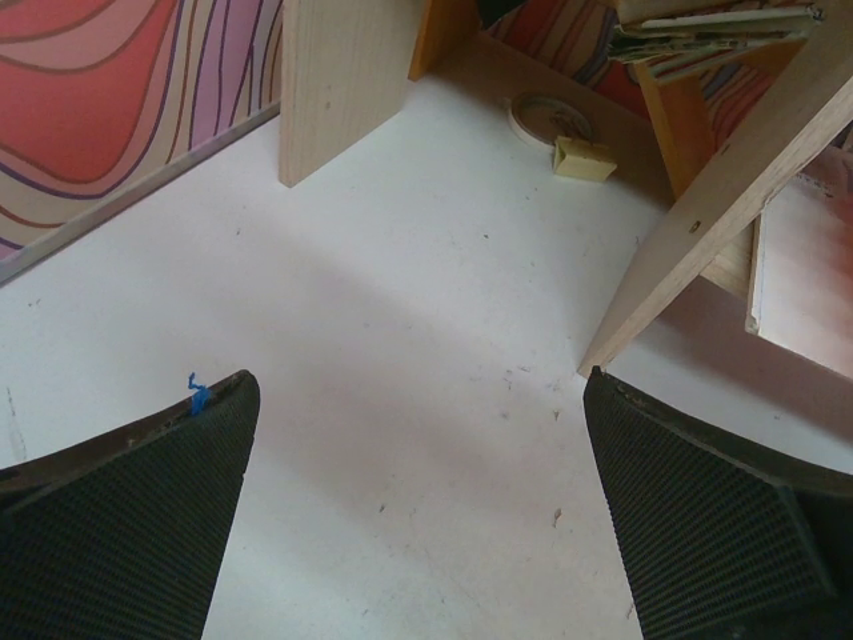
In the gripper's forward direction, the gap from the tips to the wooden leg @ (807, 106) measures 12.3 cm.
Relative to the jaws, the side-to-side position of the wooden leg @ (807, 106) is 16.0 cm right.
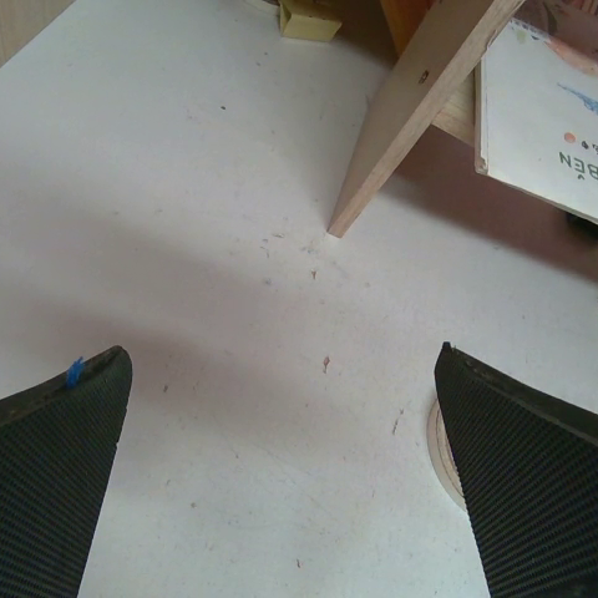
In the gripper's forward direction, the gap from the tips to the small yellow block @ (305, 19) measures 37.7 cm.
Relative to the jaws, the side-to-side position of the small yellow block @ (305, 19) is 1.8 cm right.
